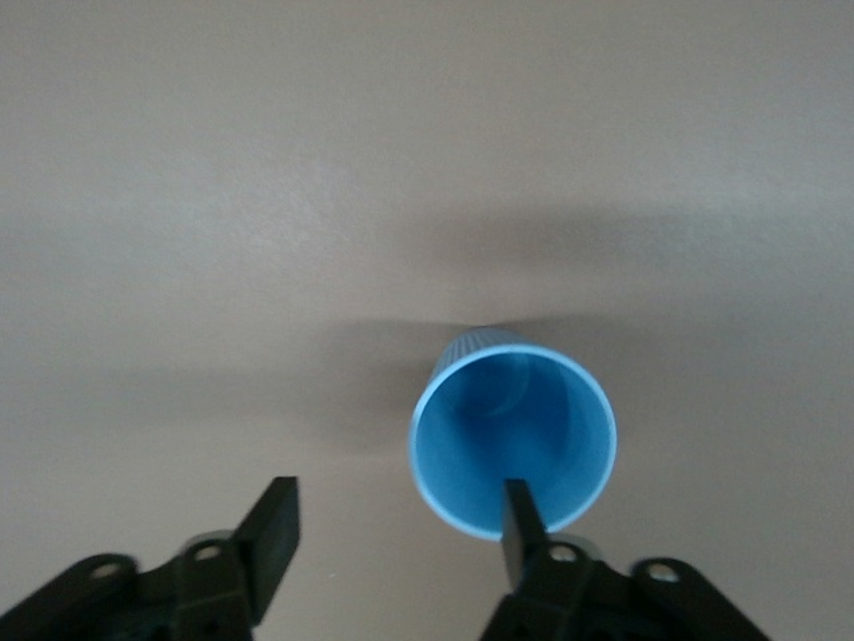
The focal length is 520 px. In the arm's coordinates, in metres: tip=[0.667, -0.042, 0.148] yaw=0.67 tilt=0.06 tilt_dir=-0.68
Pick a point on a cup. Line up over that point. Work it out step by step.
Cup: at (509, 407)
Where the gripper would land: (410, 394)
Offset right in the image ≈ 0.058 m
Offset up in the image ≈ -0.010 m
Image right, in the arm's axes = (cos(yaw), sin(yaw)) = (cos(0.67), sin(0.67)) = (0.784, 0.621)
Image up, in the arm's axes = (-sin(yaw), cos(yaw)) = (-0.621, 0.784)
Move = offset right * image right + offset up * image up = 0.058 * (0.784, 0.621) + (-0.010) * (-0.621, 0.784) = (0.052, 0.028) m
Target = tip + move = (0.667, -0.042) + (0.052, 0.028) = (0.719, -0.014) m
Length of the move = sqrt(0.052^2 + 0.028^2) = 0.059 m
Lined up already (within 0.02 m)? 0.059 >= 0.02, so no
